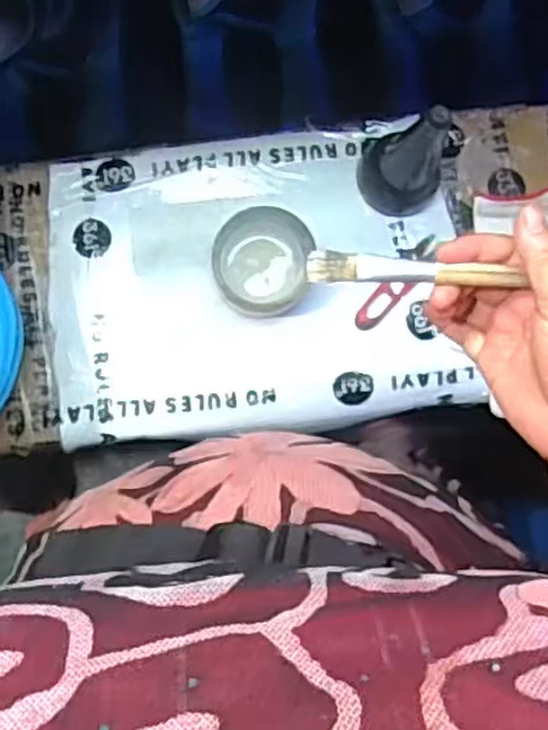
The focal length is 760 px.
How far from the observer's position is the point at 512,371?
16.65 inches

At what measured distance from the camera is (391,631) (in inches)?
9.36

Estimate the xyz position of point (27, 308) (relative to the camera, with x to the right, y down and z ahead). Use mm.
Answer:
(-208, -48, 633)

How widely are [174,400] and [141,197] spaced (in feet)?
0.579

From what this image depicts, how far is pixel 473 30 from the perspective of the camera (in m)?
0.745

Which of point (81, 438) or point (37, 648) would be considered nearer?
point (37, 648)

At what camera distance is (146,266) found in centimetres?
64.0

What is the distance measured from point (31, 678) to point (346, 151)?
537 mm

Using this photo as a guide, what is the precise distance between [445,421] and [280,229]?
0.231 meters

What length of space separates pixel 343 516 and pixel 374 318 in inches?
12.28

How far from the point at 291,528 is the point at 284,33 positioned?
54.8 cm

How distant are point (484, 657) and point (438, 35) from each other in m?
0.651

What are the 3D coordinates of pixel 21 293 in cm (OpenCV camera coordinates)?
(-21.4, -6.1, 63.4)

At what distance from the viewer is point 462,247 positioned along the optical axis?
1.301 ft

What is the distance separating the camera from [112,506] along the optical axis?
390 millimetres

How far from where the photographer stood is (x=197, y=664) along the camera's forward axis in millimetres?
221

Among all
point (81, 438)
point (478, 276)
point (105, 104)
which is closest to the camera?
point (478, 276)

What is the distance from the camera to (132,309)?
636 millimetres

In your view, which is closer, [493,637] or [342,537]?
[493,637]

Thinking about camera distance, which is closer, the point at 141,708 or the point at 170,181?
the point at 141,708

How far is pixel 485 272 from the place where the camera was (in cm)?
39.2

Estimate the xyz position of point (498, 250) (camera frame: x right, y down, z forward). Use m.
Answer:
(0.117, -0.060, 0.396)

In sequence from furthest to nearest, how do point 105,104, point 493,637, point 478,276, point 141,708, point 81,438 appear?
point 105,104
point 81,438
point 478,276
point 493,637
point 141,708
